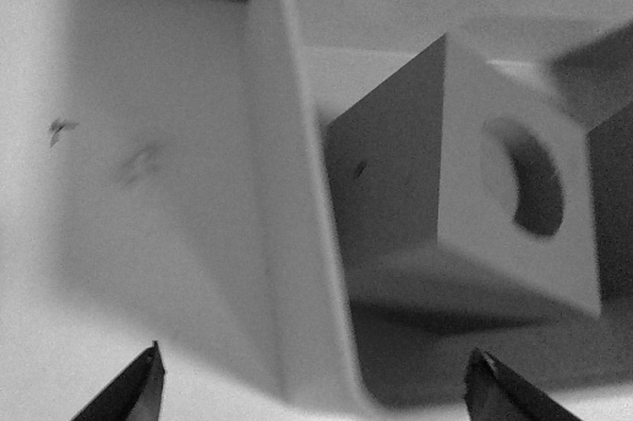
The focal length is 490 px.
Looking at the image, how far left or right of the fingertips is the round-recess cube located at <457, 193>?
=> right: 64 mm
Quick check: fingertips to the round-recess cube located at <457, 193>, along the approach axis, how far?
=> roughly 89 mm
